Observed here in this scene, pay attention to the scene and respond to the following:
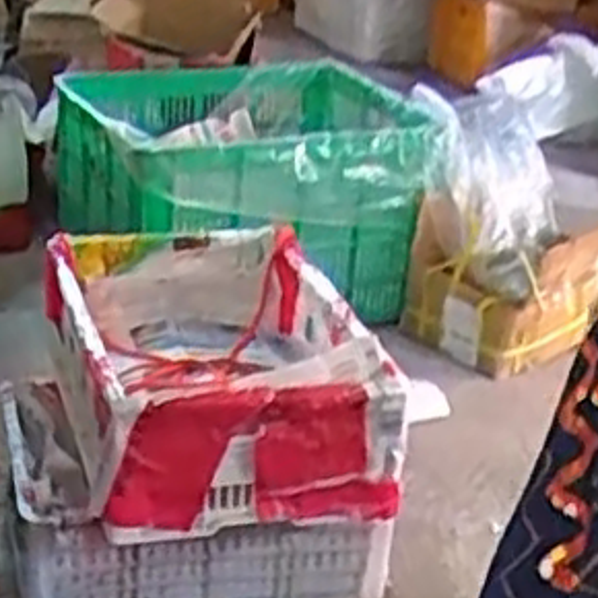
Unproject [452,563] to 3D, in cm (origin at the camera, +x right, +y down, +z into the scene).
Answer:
(21.0, 36.2, 167.7)

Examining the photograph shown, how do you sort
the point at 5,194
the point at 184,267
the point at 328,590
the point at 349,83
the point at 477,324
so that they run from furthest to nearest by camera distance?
the point at 5,194 → the point at 349,83 → the point at 477,324 → the point at 184,267 → the point at 328,590

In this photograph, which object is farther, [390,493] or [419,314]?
[419,314]

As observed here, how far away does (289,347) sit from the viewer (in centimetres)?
158.7

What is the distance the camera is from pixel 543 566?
10.93 inches

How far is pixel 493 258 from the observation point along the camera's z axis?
2.10 meters

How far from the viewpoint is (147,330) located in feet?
5.27

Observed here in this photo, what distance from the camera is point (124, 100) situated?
2.23m

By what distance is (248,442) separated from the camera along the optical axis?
1.31 meters

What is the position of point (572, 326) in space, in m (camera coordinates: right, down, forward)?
(0.489, 0.051, 2.243)

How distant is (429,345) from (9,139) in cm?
98.4

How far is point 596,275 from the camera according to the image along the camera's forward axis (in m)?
2.21

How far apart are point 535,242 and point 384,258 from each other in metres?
0.27

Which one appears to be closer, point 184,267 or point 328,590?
point 328,590

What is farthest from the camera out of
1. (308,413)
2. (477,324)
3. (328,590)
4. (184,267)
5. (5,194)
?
(5,194)

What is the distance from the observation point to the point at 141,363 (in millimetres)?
1518

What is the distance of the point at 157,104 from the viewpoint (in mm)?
2252

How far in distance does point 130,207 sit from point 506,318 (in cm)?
66.4

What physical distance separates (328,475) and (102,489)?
251 mm

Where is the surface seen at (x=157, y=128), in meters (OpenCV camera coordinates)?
(-0.256, -0.307, 2.239)

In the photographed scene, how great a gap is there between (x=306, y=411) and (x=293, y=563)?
27.5 cm

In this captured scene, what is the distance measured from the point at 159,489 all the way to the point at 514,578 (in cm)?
103.2

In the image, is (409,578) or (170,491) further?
(409,578)
